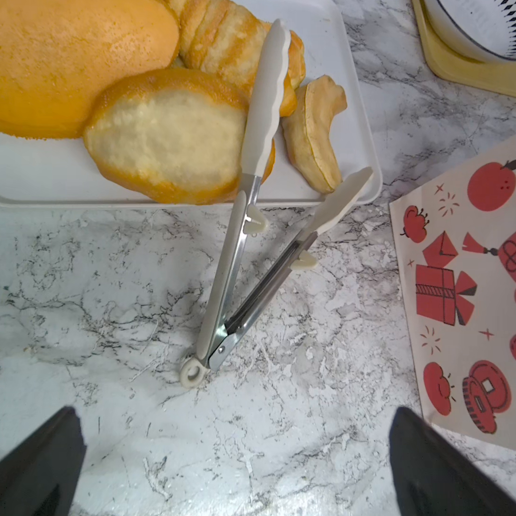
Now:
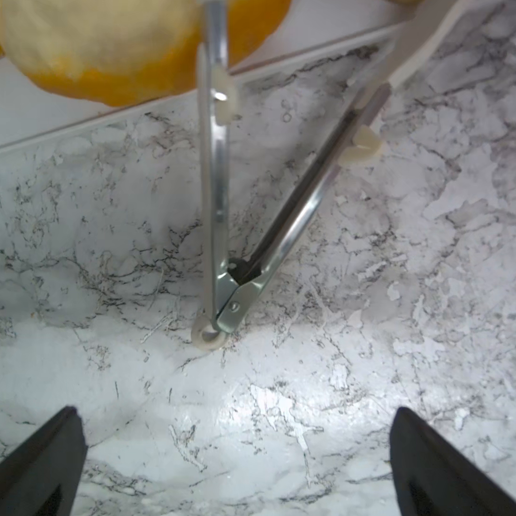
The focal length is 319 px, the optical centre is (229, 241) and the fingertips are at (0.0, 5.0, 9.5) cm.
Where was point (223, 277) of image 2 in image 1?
[220, 328]
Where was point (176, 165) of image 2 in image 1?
[179, 248]
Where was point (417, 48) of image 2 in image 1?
[332, 218]
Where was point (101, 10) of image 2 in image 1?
[189, 157]
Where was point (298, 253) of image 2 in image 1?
[256, 321]
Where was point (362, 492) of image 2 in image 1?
[286, 506]
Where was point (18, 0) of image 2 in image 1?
[138, 134]
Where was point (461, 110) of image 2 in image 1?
[342, 252]
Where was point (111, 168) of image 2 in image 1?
[128, 239]
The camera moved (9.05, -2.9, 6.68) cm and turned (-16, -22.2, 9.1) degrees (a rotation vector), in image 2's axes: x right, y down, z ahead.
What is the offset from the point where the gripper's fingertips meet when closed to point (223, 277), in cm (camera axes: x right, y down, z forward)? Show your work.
Match in image 1: (220, 328)
Lens distortion: small
Without the rotation = (220, 328) rotated by (16, 22.2, -9.1) degrees = (355, 229)
Shift in x = 355 - 223 = 132 px
Pixels from centre = 355 - 229 = 126 px
Depth = (focal length * move right - pixels from centre * move ahead) / shift = (319 * 9.05 - 126 * 6.68) / 132 = (2886.95 - 841.68) / 132 = 2045.27 / 132 = 15.5 cm
Right of the camera = (x - centre x) * depth / focal length = (223 - 229) * 15.5 / 319 = -0.3 cm
Down from the camera = (y - centre y) * depth / focal length = (277 - 241) * 15.5 / 319 = 1.7 cm
Offset = (right, down, depth) - fingertips = (-0.3, 1.7, 15.5) - (0.0, 5.0, 9.5) = (-0.3, -3.3, 6.0) cm
If I closed now, would that point be between the fingertips? no
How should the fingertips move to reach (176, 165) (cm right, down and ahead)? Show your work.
Match in image 1: (179, 248)
Lens distortion: small
Without the rotation = (179, 248) rotated by (16, 22.2, -9.1) degrees = (299, 154)
Shift in x = 299 - 176 = 123 px
Pixels from centre = 299 - 229 = 70 px
Depth = (focal length * move right - pixels from centre * move ahead) / shift = (319 * 9.05 - 70 * 6.68) / 123 = (2886.95 - 467.6) / 123 = 2419.35 / 123 = 19.7 cm
Right of the camera ≈ -3.3 cm
Down from the camera ≈ -4.4 cm
Offset = (right, down, depth) - fingertips = (-3.3, -4.4, 19.7) - (0.0, 5.0, 9.5) = (-3.3, -9.4, 10.2) cm
If I closed now, would that point be between the fingertips? no
